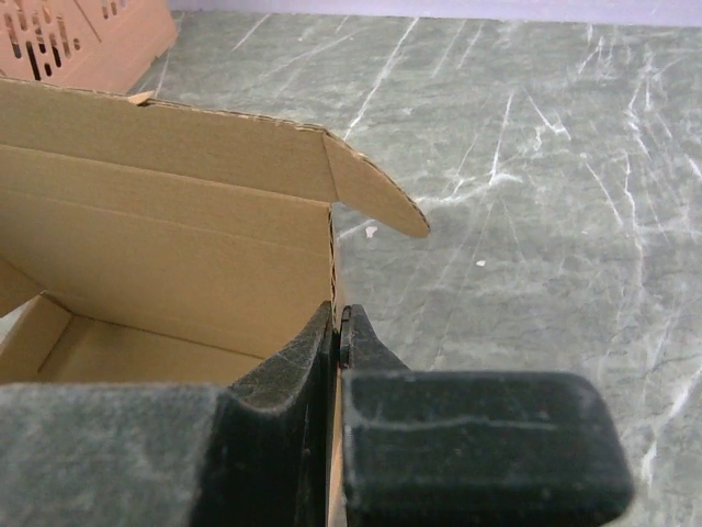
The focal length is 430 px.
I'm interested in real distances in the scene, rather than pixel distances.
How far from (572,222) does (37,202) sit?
30.0cm

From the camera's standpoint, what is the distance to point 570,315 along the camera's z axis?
0.856ft

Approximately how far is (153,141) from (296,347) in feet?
0.254

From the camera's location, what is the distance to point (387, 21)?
41.8 centimetres

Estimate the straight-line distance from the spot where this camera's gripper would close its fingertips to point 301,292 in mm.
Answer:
39

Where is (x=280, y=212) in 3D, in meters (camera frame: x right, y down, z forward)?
(-0.026, -0.016, 0.143)

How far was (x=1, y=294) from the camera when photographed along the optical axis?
0.723 ft

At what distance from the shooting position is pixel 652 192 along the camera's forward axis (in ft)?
0.992

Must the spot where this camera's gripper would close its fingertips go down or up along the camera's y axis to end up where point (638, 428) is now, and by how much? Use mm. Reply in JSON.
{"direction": "down", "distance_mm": 73}

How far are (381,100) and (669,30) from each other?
0.278m

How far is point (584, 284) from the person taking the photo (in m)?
0.271

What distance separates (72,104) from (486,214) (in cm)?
24.7

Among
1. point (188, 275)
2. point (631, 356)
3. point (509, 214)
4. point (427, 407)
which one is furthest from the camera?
point (509, 214)

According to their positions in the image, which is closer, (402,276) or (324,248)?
(324,248)

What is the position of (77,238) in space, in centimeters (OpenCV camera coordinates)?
(-12.2, -0.9, 18.5)

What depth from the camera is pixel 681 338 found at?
0.821 feet

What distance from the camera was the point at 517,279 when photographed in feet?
0.901

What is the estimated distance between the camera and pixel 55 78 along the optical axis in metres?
0.321

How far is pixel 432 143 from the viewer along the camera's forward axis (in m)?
0.336

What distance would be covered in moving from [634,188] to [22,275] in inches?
15.28

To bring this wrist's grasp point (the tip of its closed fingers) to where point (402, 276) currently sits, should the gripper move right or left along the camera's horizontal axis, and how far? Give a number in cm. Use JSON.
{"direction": "right", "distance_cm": 3.1}

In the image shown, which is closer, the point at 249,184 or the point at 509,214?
the point at 249,184

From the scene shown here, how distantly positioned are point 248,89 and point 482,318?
28.0cm

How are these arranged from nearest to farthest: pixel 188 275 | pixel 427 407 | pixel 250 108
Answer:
pixel 427 407 < pixel 188 275 < pixel 250 108

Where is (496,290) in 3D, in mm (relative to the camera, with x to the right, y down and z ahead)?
(86, 19, 271)

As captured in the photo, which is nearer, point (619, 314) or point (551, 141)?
point (619, 314)

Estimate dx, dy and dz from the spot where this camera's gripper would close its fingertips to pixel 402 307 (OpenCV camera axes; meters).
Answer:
(0.030, 0.013, 0.120)
